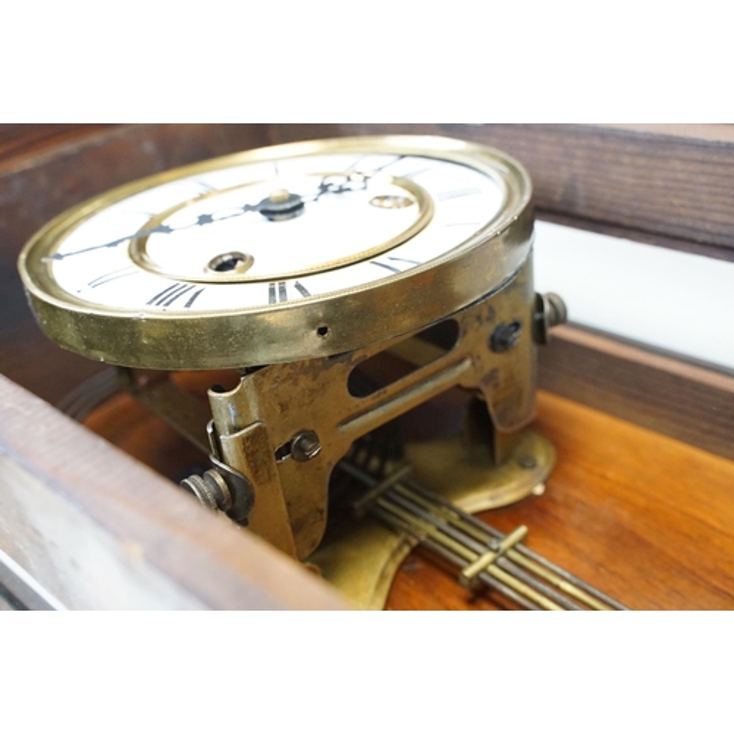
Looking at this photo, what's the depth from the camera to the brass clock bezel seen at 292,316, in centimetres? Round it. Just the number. 38
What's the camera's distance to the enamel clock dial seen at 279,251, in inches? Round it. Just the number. 17
